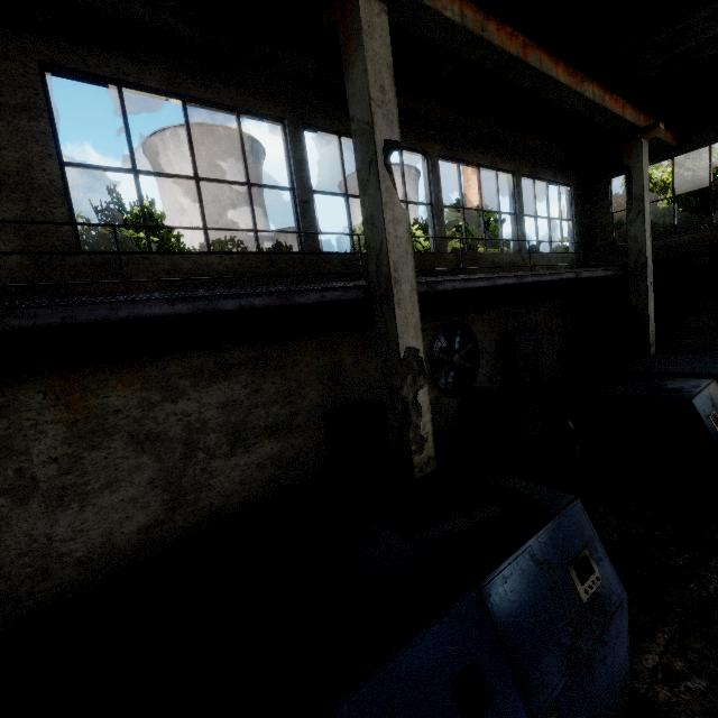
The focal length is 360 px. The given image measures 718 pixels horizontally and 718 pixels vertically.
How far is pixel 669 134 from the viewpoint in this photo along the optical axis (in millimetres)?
11555

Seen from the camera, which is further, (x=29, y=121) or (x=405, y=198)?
(x=405, y=198)

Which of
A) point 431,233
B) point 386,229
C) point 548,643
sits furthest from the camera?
point 431,233

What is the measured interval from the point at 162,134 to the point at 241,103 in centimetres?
8052

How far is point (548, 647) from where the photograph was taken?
2.36 m

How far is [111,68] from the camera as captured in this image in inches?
214

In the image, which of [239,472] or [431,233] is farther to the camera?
[431,233]

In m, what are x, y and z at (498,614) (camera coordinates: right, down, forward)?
(0.89, 1.62, 2.29)

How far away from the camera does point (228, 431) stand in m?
6.54

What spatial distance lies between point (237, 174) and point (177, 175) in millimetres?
78052

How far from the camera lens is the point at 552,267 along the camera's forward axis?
13305mm

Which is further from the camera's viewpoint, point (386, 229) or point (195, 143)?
point (195, 143)

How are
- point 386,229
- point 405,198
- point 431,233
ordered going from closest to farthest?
point 386,229
point 405,198
point 431,233

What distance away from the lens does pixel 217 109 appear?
6445 millimetres

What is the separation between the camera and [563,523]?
290cm

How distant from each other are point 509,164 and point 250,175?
76.7 m

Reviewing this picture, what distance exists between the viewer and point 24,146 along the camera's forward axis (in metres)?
4.89

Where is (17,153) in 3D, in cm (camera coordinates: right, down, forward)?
(-462, -278, 486)

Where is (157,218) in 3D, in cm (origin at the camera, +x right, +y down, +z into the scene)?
(-827, -578, 1473)

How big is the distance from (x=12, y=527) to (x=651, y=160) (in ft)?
63.3

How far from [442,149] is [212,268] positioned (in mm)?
7199

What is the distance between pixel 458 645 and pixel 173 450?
545cm

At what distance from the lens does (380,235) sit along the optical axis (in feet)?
15.9
